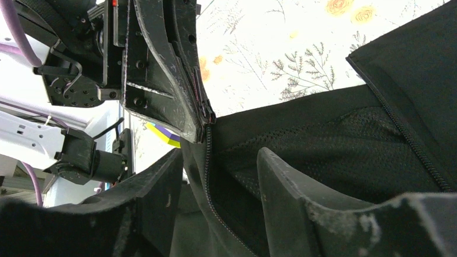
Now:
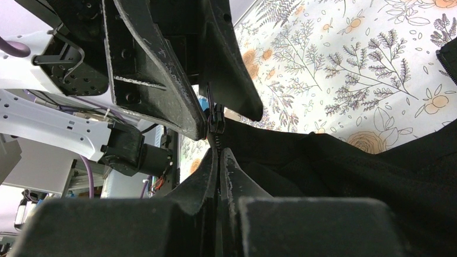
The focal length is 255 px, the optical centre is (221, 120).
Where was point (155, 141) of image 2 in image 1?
[106, 147]
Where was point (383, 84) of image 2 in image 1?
[317, 86]
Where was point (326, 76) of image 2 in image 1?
[271, 80]
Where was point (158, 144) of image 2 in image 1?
[110, 150]
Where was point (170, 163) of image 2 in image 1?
[125, 168]
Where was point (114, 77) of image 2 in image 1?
moved
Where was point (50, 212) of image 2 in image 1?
on the gripper
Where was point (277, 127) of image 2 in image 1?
hidden
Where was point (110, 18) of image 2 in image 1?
moved
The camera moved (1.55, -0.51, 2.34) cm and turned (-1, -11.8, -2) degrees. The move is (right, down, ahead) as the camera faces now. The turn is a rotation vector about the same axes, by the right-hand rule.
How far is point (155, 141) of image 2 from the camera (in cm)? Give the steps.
Match in image 1: (106, 147)
Lens distortion: small
Without the rotation = (106, 147) rotated by (1, 11.8, 2) degrees = (164, 138)
Parallax in x = 164 - 155 = 9 px, too small to triangulate
Depth by eye ≈ 67.6 cm
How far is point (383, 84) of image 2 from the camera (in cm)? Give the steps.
Match in image 1: (317, 86)
Lens distortion: small
Without the rotation = (317, 86) rotated by (1, 11.8, 2) degrees = (385, 82)
Parallax in x = 385 - 383 = 2 px, too small to triangulate
Depth by eye ≈ 24.7 cm
